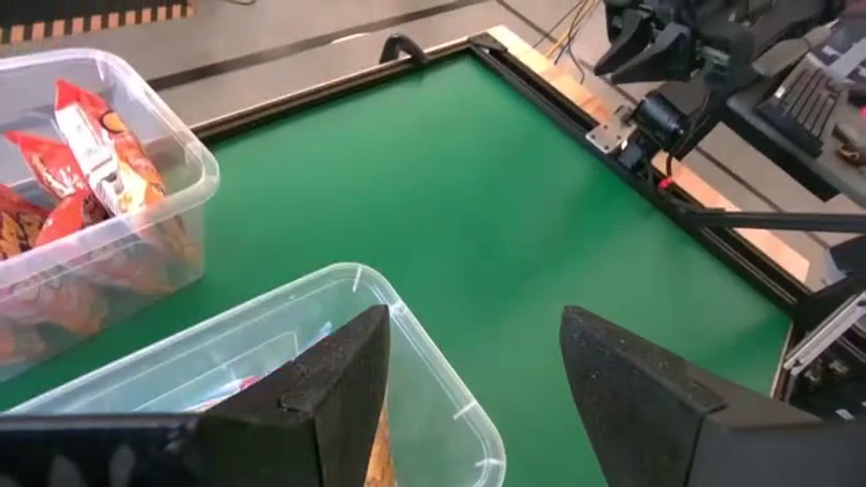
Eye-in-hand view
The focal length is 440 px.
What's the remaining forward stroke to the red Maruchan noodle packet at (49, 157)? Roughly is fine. About 10 inches along the axis.
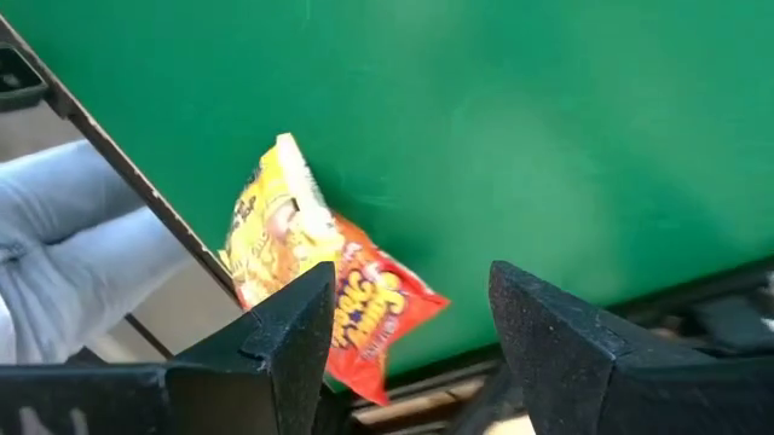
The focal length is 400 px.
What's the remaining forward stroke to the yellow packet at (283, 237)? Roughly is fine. About 6 inches along the axis.
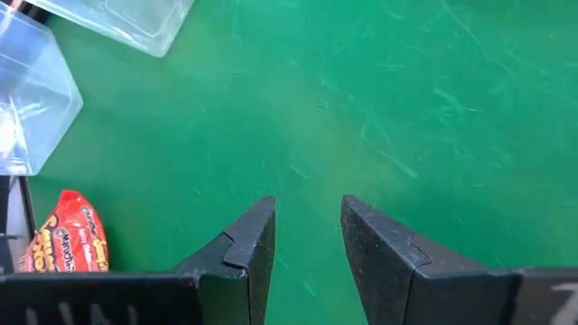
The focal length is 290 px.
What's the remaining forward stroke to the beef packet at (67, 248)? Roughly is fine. About 5 inches along the axis.
